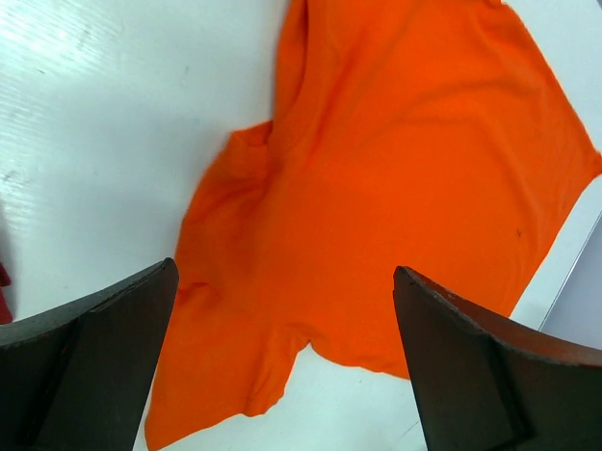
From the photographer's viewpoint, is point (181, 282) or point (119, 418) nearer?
point (119, 418)

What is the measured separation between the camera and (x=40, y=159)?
246mm

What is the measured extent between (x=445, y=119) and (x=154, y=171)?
11.92 inches

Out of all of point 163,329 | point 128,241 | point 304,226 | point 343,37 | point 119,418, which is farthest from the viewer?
point 304,226

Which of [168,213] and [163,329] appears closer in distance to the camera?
[163,329]

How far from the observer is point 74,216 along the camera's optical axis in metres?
0.266

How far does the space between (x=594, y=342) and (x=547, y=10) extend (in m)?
0.583

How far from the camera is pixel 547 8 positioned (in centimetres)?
43.3

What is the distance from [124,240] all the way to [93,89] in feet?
0.360

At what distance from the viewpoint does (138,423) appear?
0.374 feet

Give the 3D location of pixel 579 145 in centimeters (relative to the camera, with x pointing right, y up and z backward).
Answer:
(41.2, 11.9, -55.4)

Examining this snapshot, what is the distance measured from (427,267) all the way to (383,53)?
259mm

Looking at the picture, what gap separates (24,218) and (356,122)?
10.84 inches

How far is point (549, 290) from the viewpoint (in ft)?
2.184

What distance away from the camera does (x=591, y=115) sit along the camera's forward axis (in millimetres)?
552

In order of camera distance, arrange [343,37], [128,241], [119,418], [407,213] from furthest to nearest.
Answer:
[407,213] > [343,37] > [128,241] > [119,418]

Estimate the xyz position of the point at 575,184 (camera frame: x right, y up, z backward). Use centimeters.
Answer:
(43.0, 6.4, -58.6)

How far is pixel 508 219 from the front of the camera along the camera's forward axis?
528mm

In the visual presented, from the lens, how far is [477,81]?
1.347 ft

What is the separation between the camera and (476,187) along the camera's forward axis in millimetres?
470

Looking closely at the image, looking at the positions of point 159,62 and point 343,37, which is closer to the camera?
point 159,62

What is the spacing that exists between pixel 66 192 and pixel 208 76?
13.0cm

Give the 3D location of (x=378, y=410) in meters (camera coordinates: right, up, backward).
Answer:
(0.108, -0.259, -0.526)
